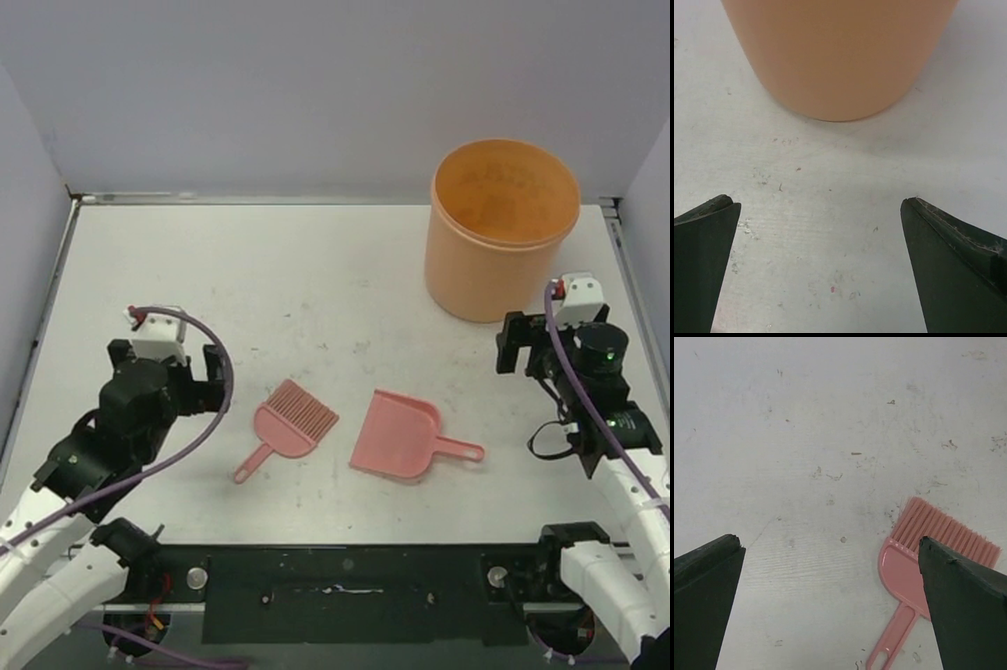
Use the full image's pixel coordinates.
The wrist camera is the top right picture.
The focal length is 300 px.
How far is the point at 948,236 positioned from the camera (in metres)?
0.10

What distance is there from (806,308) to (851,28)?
249 mm

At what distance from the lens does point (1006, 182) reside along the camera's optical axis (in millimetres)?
341

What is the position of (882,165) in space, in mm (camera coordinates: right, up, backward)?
(47, 1, -342)

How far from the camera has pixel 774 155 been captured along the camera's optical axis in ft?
1.11

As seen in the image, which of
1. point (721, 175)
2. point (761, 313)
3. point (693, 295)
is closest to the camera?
point (693, 295)

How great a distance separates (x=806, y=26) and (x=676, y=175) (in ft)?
0.76

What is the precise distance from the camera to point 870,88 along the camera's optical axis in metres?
0.28

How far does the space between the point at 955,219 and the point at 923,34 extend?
0.581ft

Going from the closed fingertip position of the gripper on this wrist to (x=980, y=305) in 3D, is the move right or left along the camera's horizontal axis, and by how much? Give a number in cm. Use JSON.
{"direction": "right", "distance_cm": 4.6}

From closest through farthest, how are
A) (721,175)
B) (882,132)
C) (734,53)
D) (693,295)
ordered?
(693,295)
(721,175)
(882,132)
(734,53)

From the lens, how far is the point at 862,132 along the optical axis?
354 mm

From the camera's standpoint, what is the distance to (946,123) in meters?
0.36

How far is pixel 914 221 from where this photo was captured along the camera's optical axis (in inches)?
5.15

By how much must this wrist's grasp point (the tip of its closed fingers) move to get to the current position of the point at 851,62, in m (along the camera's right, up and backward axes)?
(0.020, 0.099, -0.085)

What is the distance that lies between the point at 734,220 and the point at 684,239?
0.05 m

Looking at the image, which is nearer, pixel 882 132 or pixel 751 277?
pixel 751 277

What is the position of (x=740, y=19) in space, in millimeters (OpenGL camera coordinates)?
(-76, 112, -224)

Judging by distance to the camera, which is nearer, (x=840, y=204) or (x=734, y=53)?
(x=840, y=204)

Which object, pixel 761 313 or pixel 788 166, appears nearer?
pixel 761 313

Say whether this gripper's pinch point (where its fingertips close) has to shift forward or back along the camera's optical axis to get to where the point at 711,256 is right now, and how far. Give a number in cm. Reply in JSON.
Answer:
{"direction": "back", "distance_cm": 3.6}

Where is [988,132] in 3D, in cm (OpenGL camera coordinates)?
(17.3, 3.9, -36.1)

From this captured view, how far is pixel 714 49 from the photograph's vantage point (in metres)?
0.38

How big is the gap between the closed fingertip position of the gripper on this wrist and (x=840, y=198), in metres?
0.18

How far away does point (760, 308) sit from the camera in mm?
287

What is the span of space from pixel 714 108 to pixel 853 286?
257mm

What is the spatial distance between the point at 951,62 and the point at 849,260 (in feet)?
0.92
